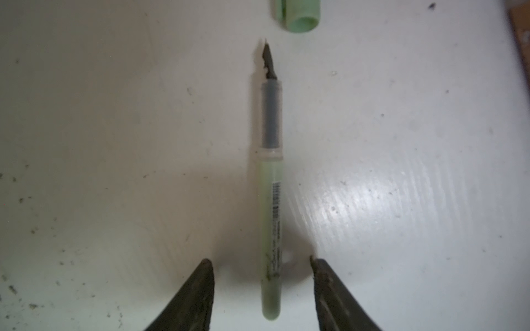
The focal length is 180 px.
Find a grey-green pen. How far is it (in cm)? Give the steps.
Location: (270, 200)
Opposite edges: (259, 181), (281, 180)
Apparent span = √((281 − 259)² + (181 − 180)²) = 22 px
Actual span ≈ 1.1 cm
Distance from the camera = focal length × actual span / apparent span = 180 × 1.1 / 22 = 9.0 cm
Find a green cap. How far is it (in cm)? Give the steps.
Location: (298, 17)
Opposite edges: (272, 16), (320, 16)
Apparent span = 320 − 272 = 48 px
Actual span ≈ 2.0 cm
Distance from the camera = focal length × actual span / apparent span = 180 × 2.0 / 48 = 7.5 cm
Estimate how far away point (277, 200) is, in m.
0.085
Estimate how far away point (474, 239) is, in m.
0.094
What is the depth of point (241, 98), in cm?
8.4
